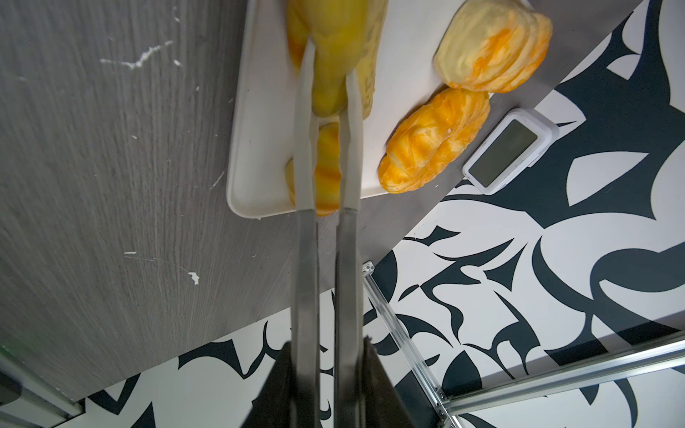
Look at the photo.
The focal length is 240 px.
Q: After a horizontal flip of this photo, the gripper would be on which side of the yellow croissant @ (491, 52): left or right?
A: Right
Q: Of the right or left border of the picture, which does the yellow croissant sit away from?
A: Left
